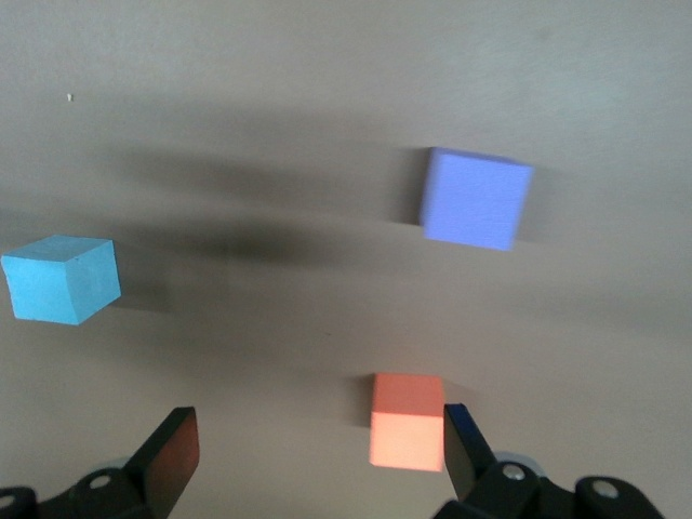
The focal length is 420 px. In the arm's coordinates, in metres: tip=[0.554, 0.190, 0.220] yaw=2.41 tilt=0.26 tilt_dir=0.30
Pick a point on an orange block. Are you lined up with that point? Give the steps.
Orange block: pixel (408, 436)
Spot straight below the gripper: (367, 246)
Offset right in the image ≈ 0.042 m
Offset up in the image ≈ -0.156 m
Image right, in the arm's axes = (cos(yaw), sin(yaw)) = (cos(2.41), sin(2.41)) = (-0.744, 0.668)
Image up, in the arm's axes = (-sin(yaw), cos(yaw)) = (-0.668, -0.744)
Move = offset right * image right + offset up * image up = 0.042 * (-0.744, 0.668) + (-0.156) * (-0.668, -0.744) = (0.073, 0.144) m
Goal = tip + move = (0.554, 0.190) + (0.073, 0.144) = (0.627, 0.334) m
Distance to move = sqrt(0.073^2 + 0.144^2) = 0.161 m
Lined up (within 0.02 m)? 0.161 >= 0.02, so no
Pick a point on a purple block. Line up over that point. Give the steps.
Purple block: pixel (476, 199)
Spot straight below the gripper: (367, 246)
Offset right in the image ≈ 0.079 m
Offset up in the image ≈ 0.055 m
Image right, in the arm's axes = (cos(yaw), sin(yaw)) = (cos(2.41), sin(2.41)) = (-0.744, 0.668)
Image up, in the arm's axes = (-sin(yaw), cos(yaw)) = (-0.668, -0.744)
Move = offset right * image right + offset up * image up = 0.079 * (-0.744, 0.668) + 0.055 * (-0.668, -0.744) = (-0.096, 0.012) m
Goal = tip + move = (0.554, 0.190) + (-0.096, 0.012) = (0.458, 0.202) m
Distance to move = sqrt((-0.096)^2 + 0.012^2) = 0.097 m
Already lined up (within 0.02 m)? 0.097 >= 0.02, so no
